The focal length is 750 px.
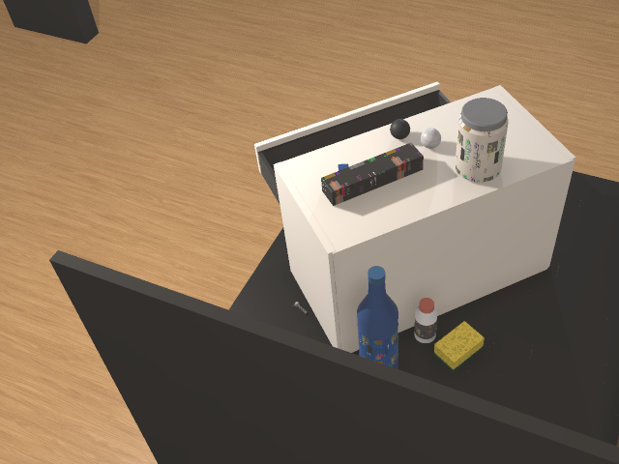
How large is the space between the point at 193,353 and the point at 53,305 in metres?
1.729

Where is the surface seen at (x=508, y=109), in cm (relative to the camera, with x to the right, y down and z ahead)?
(40.4, -24.8, 150.4)

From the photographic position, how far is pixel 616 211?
172.8 centimetres

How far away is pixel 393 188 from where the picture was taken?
4.527ft

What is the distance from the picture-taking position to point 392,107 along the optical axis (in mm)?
1752

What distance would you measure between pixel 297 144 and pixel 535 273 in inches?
23.76

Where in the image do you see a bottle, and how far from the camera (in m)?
(426, 321), 1.475 m

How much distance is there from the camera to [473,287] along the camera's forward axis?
5.102 ft

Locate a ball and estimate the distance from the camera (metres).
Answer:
(430, 138), 1.416 metres

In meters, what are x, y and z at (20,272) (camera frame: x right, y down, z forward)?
(-1.052, 0.146, 2.763)

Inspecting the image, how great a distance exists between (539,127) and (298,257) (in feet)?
1.805

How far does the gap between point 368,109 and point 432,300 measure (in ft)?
1.663

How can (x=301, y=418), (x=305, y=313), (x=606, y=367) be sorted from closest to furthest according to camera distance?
(x=301, y=418) < (x=606, y=367) < (x=305, y=313)

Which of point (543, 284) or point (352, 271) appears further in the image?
point (543, 284)

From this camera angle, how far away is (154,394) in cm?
127.0

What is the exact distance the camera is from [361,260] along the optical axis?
1.332 m

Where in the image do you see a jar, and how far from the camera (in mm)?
[481, 139], 1290 mm

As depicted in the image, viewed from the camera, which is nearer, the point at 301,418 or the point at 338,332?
the point at 301,418

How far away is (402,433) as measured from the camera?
0.969 metres

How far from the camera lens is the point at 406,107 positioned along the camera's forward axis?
69.68 inches
